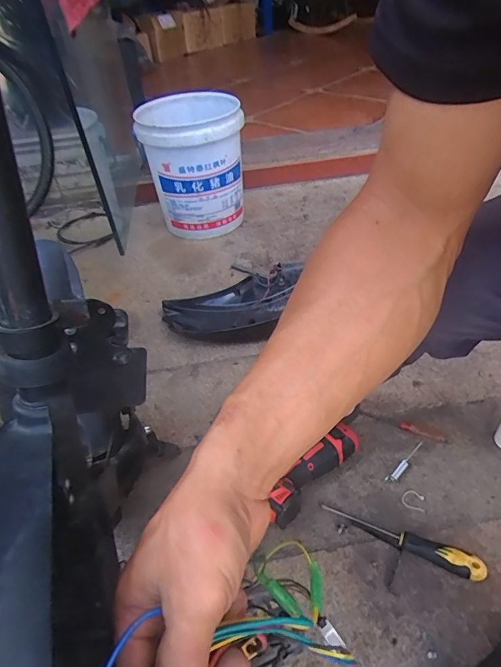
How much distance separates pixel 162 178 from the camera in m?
1.097

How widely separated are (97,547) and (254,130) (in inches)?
59.65

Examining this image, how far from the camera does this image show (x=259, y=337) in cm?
89.2

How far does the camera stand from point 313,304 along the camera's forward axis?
0.255 m

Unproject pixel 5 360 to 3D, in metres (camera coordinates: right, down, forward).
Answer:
(-0.150, 0.016, 0.246)

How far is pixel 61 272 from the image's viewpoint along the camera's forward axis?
0.498 m

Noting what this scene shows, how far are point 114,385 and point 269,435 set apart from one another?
0.684 feet

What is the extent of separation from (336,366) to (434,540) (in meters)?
0.490

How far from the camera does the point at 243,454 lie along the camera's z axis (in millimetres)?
224

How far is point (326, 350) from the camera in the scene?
0.803 feet

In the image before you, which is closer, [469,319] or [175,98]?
[469,319]

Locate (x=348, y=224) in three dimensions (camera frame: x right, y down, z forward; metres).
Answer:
(0.066, -0.073, 0.269)

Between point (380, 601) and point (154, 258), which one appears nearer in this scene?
point (380, 601)

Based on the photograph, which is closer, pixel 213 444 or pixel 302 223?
pixel 213 444

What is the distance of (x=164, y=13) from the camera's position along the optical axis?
2304mm

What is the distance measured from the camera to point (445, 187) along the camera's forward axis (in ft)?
0.760

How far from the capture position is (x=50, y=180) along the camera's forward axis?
1.237 m

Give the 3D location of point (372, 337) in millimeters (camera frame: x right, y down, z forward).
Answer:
(76, 3, 250)

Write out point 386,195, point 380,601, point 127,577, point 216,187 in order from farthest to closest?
point 216,187
point 380,601
point 386,195
point 127,577

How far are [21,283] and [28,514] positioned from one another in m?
0.126

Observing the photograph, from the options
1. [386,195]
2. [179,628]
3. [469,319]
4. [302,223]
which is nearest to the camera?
[179,628]

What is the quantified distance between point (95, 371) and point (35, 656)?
0.817ft

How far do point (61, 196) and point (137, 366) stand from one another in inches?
45.85
